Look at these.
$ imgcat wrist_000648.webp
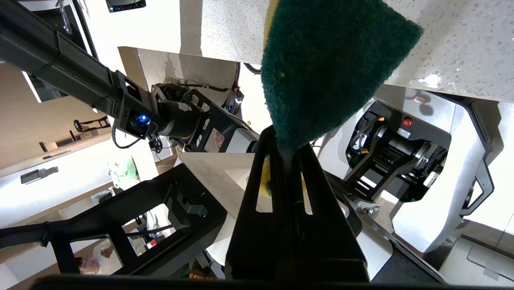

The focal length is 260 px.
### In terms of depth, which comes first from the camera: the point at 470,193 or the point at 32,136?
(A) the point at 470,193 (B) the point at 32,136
A

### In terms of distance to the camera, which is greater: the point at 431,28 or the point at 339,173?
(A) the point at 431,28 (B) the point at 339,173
B

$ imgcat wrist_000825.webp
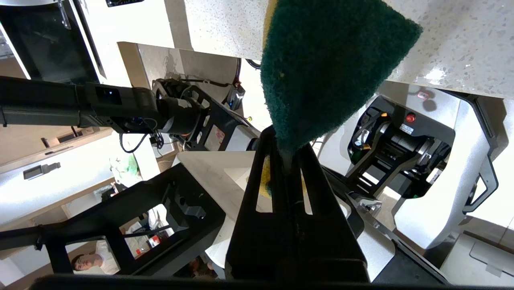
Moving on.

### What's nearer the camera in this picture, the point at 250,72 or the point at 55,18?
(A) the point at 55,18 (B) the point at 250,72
A

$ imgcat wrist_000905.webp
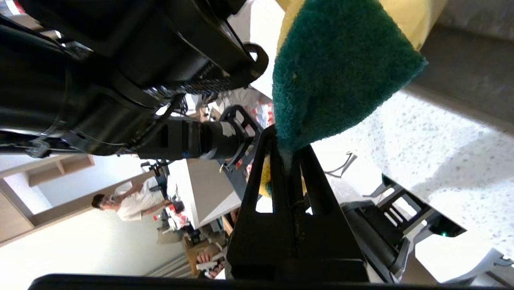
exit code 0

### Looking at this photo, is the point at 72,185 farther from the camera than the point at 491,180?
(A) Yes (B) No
A

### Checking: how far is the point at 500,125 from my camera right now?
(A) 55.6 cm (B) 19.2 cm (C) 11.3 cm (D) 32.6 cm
B

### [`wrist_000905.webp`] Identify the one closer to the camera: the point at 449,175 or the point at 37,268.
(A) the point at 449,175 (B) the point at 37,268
A

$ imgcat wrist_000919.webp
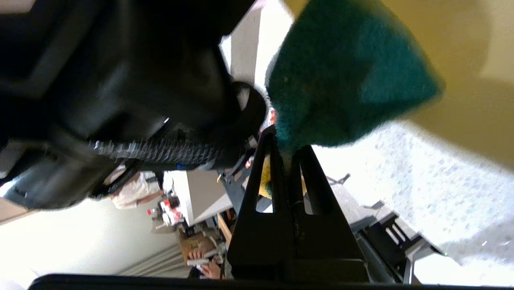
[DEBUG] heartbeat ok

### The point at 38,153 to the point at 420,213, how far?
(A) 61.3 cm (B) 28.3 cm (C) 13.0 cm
B

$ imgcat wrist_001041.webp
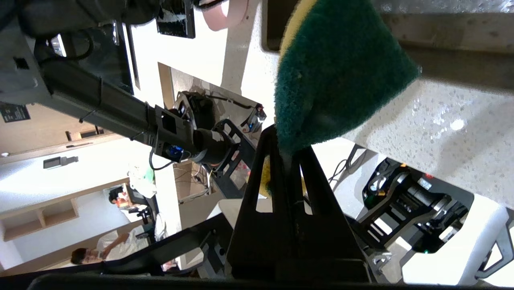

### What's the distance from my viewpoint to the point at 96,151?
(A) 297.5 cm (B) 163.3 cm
A

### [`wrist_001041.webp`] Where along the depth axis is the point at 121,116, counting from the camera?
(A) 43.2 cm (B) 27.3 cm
A

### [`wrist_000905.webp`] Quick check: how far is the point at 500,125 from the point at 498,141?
1.2 cm

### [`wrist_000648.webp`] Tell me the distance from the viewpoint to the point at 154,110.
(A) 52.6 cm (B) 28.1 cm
A

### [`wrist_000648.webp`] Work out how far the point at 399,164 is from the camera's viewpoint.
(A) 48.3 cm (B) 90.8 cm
B

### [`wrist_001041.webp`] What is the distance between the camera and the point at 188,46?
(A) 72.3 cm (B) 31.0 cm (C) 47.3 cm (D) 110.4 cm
A

